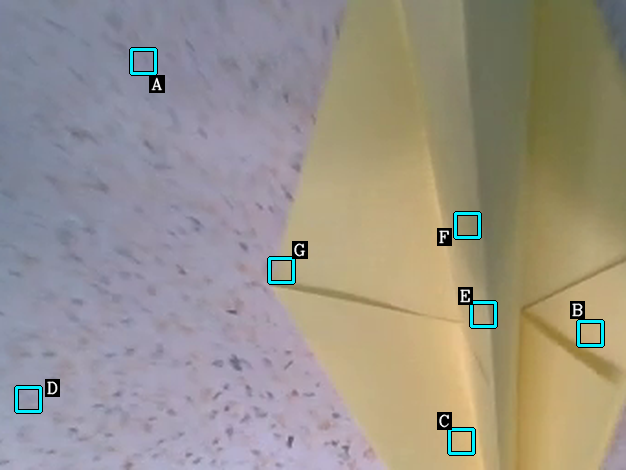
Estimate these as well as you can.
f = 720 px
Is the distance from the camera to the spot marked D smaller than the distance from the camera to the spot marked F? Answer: No
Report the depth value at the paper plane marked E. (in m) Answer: 0.177
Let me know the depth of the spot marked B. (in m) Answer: 0.181
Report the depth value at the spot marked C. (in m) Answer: 0.194
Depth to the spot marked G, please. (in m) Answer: 0.223
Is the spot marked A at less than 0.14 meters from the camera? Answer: No
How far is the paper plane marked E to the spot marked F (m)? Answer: 0.023
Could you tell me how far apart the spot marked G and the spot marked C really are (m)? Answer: 0.074
